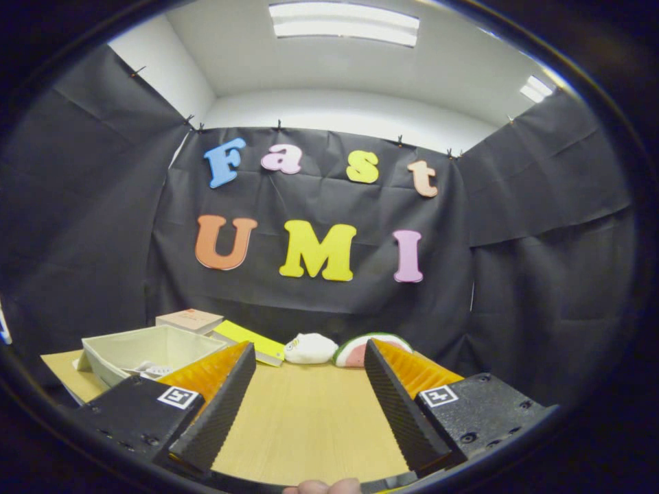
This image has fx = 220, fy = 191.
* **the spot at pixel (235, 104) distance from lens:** 141.0 centimeters.
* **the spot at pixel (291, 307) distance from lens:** 100.0 centimeters.
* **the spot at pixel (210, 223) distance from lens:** 105.0 centimeters.
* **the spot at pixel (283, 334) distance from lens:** 96.4 centimeters.
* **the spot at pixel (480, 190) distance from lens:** 107.8 centimeters.
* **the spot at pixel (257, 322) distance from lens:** 96.5 centimeters.
